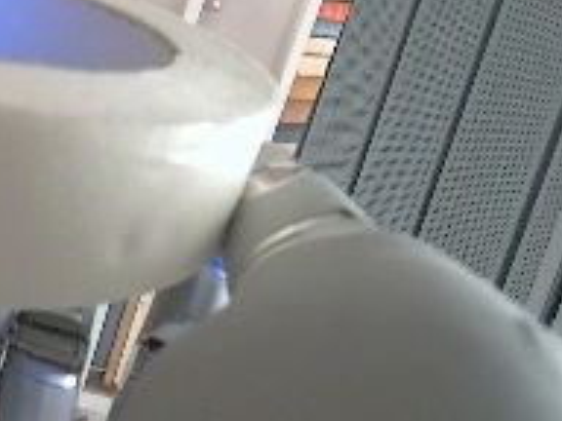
What distance separates the point at (490, 220) from the camera? [metres] No need to be exact. -> ~1.5m
how far is it the point at (537, 48) to the point at (484, 261)
[metres] No need to be exact. -> ~0.4m
What's the z-distance of the point at (537, 48) from the camera? [metres] No need to be exact. -> ~1.5m
Is the point at (478, 220) more distant from the camera than 0.8m? True or false? -> true
How much distance separates the camera from the point at (446, 188)? [metres] No need to be exact. -> ~1.6m
